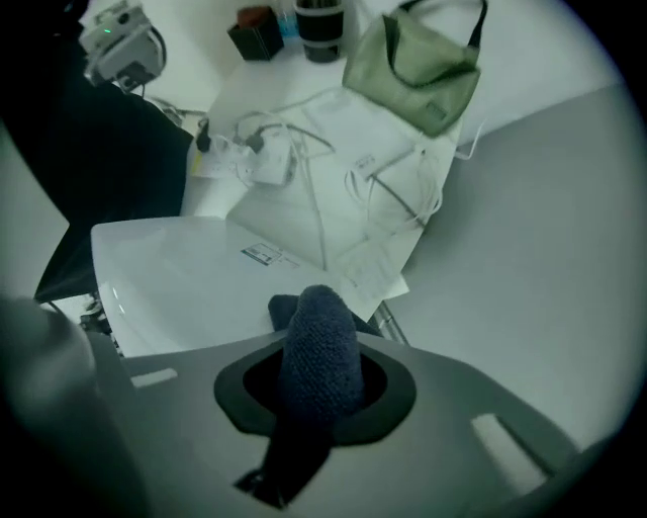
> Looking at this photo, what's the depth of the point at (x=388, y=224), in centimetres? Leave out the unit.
27.3
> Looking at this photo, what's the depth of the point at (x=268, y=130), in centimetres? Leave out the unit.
22.8
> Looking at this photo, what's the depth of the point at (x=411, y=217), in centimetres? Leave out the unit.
25.8
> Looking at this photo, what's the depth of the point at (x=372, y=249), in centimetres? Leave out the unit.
29.2
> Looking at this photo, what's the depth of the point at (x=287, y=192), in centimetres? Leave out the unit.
28.5
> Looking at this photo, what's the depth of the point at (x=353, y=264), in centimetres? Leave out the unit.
30.3
